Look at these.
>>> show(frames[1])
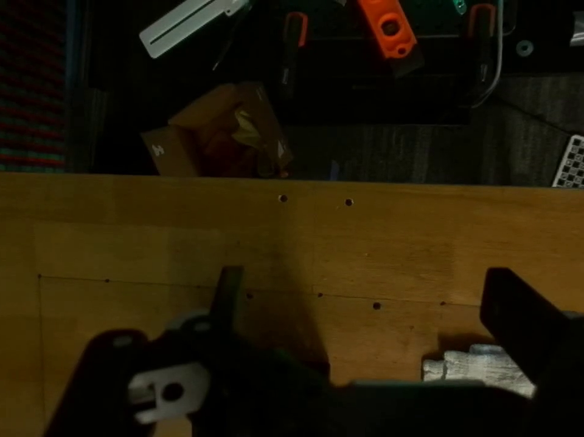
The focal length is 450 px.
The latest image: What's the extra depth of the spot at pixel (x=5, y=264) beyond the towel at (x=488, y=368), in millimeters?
100 mm
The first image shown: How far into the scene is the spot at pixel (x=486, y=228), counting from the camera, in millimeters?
528 mm
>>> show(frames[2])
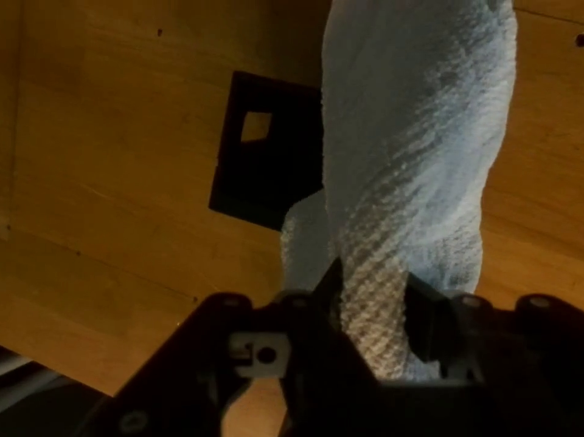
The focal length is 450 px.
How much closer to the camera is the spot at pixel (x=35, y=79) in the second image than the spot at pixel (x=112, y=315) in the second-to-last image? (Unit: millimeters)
181 mm
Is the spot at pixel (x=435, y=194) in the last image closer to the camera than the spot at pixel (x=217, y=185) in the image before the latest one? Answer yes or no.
yes
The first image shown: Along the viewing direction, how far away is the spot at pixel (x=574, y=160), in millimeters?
1251 mm
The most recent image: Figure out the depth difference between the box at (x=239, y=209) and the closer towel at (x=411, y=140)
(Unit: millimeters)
254 mm
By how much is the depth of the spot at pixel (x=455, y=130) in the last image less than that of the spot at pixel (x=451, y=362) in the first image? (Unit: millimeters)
390 mm
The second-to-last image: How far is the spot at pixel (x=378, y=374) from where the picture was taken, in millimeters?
559 mm
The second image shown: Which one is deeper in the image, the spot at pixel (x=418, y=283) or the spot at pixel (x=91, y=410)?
the spot at pixel (x=91, y=410)
